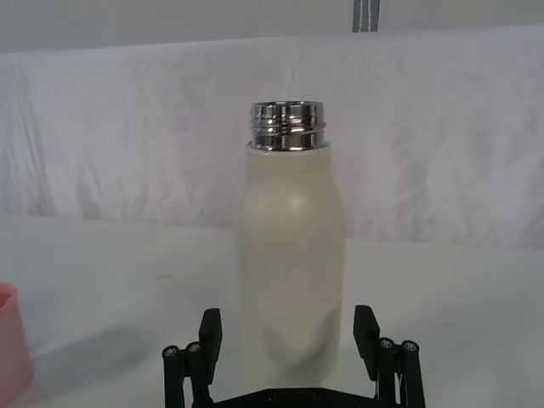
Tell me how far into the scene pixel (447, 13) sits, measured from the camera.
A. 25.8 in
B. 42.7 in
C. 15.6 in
A
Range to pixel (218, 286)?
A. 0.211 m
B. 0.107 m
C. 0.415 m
C
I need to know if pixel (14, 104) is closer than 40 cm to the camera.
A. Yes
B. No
B
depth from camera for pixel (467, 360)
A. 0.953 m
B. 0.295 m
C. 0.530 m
B
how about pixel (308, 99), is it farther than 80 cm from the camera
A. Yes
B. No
B
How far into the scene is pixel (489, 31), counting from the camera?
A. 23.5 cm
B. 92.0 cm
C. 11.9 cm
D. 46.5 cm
D
